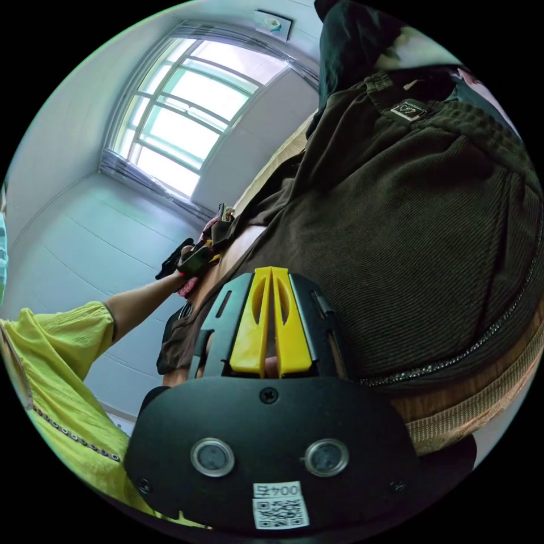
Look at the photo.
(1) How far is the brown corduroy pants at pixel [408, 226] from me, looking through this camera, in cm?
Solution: 9.2 cm
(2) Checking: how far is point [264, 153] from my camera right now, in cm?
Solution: 166.2 cm
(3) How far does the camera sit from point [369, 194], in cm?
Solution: 13.7 cm
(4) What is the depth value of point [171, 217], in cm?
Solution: 199.4 cm
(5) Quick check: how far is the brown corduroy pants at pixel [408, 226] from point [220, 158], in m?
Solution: 2.364 m
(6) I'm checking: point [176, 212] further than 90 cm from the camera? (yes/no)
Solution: yes
